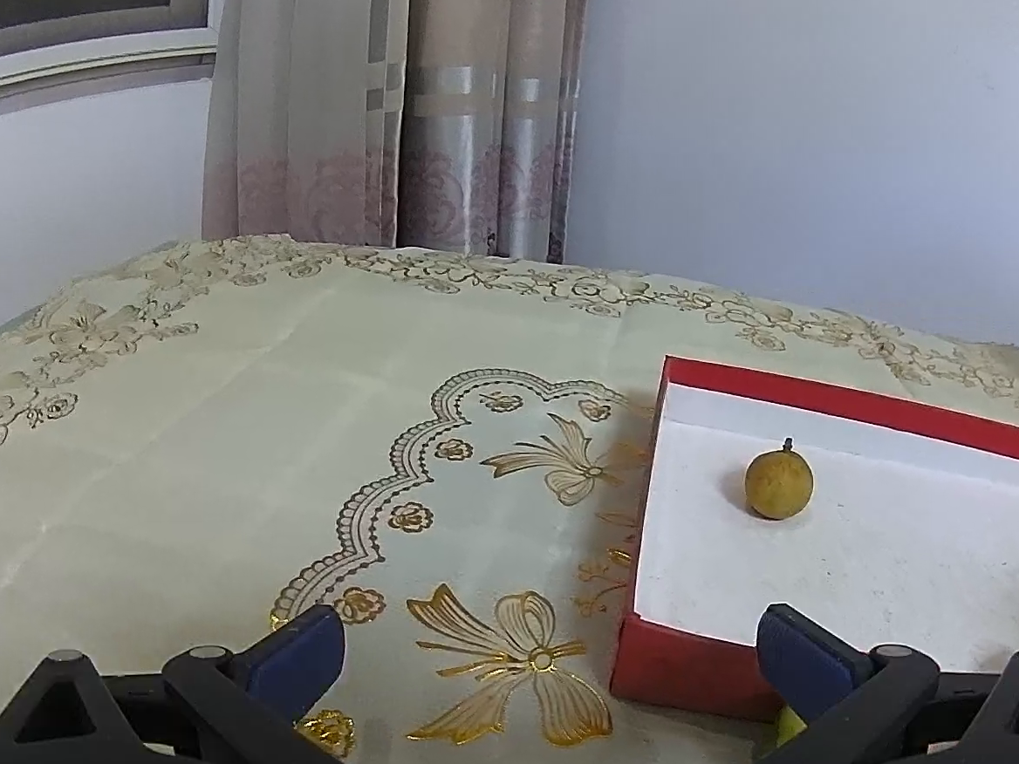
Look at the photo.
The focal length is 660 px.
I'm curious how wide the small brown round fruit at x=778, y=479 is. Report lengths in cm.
It measures about 3.1 cm.
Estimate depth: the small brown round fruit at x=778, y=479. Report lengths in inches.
It's about 10.1 in away.
